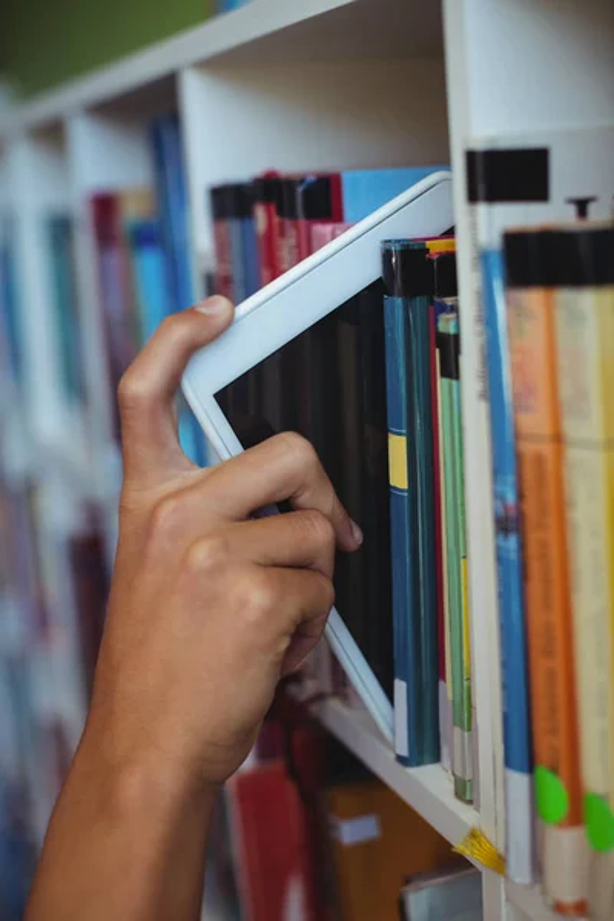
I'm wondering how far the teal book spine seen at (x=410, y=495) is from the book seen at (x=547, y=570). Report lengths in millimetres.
108
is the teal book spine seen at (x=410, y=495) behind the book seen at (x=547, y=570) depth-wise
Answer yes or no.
yes
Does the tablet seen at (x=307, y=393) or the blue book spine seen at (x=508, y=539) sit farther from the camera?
tablet
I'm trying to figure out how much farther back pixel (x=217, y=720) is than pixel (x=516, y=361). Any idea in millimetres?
83
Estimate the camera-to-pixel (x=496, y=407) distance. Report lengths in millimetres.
544
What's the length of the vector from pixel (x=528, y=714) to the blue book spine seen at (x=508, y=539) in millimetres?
63
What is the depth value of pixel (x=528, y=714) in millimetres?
552
